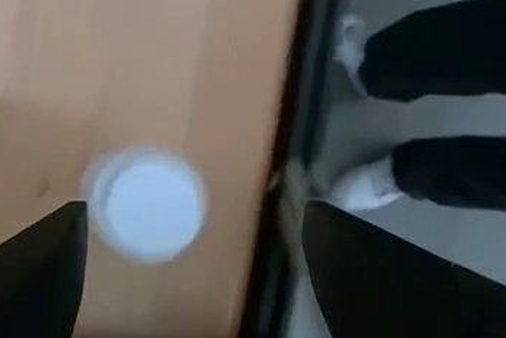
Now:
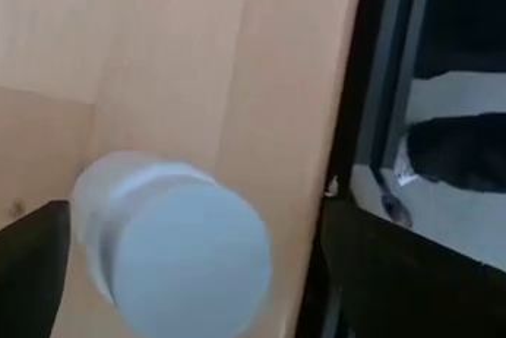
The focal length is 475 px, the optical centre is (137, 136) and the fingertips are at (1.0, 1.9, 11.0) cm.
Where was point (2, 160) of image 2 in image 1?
[32, 152]
